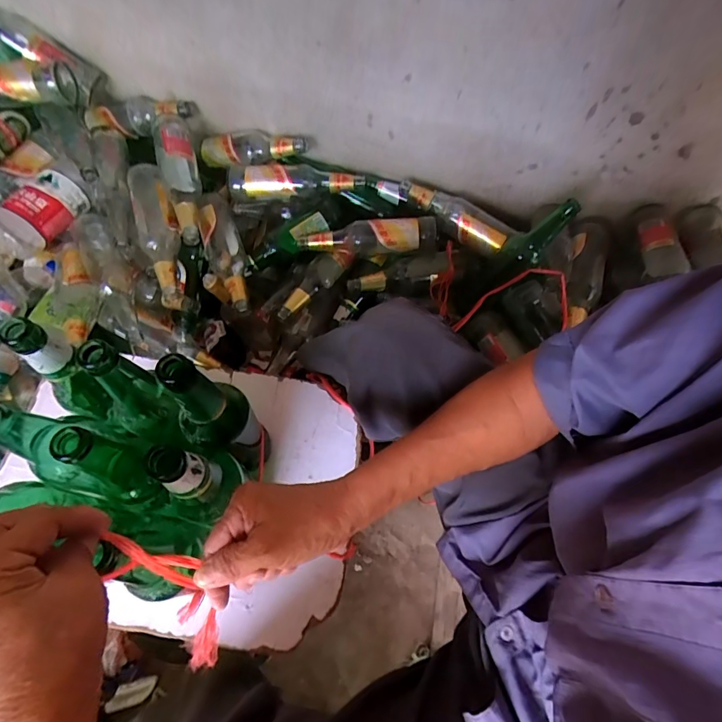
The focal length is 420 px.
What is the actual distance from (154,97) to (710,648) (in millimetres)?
1030

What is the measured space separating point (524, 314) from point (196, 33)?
2.310 feet

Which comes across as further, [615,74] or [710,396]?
[615,74]

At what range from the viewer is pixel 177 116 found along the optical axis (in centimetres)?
77.0

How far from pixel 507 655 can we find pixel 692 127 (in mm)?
761

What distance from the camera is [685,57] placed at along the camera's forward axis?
0.567 m

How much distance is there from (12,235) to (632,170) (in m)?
1.090

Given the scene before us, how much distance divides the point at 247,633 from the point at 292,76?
803mm

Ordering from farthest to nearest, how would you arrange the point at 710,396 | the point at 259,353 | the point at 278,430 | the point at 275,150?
the point at 259,353 → the point at 275,150 → the point at 278,430 → the point at 710,396

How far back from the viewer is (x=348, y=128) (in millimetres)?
769

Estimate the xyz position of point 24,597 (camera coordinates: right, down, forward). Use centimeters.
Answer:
(-15.9, 11.1, 19.9)

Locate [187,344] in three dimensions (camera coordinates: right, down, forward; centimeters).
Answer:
(-33.3, -3.2, 81.4)

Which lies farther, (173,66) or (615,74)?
(173,66)

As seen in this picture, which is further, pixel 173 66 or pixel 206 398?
pixel 173 66

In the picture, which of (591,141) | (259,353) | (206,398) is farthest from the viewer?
(259,353)

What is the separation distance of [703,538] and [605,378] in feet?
0.415

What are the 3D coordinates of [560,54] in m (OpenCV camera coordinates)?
(0.304, -0.468, 0.646)

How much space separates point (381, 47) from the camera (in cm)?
59.5

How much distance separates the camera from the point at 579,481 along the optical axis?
0.336 m

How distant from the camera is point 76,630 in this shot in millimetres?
206

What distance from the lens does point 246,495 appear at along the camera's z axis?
1.072ft

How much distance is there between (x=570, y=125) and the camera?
0.680 m

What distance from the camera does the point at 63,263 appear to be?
2.489 feet
